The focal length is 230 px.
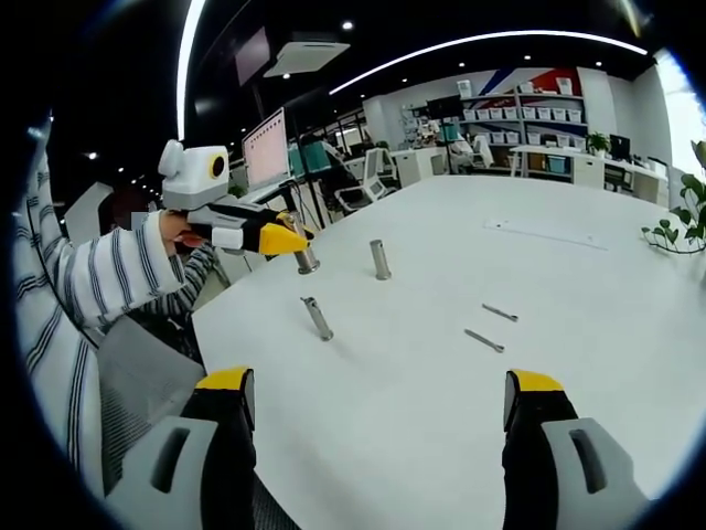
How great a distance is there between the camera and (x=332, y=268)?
466 mm

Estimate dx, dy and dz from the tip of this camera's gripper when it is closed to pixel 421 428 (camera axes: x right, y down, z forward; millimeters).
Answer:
(42, 76, 39)

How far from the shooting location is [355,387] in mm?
221

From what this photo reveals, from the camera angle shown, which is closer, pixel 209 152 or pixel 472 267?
pixel 209 152

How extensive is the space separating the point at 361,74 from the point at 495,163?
3481 mm

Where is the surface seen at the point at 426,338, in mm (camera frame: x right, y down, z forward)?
(67, 79, 256)

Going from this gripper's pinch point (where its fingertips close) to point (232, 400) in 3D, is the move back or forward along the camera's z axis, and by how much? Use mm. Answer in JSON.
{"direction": "back", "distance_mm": 55}

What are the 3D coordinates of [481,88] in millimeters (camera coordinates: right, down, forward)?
(2562, -4098, 3627)

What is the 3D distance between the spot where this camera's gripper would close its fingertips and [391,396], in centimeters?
9.9

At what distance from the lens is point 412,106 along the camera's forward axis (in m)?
4.888

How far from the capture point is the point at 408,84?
4.495m

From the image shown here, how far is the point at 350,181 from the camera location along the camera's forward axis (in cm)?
226.2

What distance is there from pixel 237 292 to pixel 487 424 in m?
0.529

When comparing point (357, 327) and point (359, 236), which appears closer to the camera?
point (357, 327)

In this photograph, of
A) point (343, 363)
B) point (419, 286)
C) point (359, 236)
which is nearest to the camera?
point (343, 363)

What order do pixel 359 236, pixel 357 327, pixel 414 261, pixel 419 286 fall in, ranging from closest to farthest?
pixel 357 327, pixel 419 286, pixel 414 261, pixel 359 236

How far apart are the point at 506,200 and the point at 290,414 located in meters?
0.726

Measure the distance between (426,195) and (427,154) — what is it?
10.375 feet

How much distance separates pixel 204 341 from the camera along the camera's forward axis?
0.341 meters

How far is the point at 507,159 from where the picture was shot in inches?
159.13

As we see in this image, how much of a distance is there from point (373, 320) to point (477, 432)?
0.194 meters

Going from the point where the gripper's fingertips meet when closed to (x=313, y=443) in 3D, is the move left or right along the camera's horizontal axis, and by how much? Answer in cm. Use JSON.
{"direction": "left", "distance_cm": 5.5}

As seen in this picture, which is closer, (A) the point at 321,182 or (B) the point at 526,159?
(A) the point at 321,182

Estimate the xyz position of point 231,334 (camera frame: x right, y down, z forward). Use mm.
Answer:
(-240, 112, 347)

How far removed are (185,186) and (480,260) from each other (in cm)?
42.4

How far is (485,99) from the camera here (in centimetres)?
366.3

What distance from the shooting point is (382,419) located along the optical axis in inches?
7.18
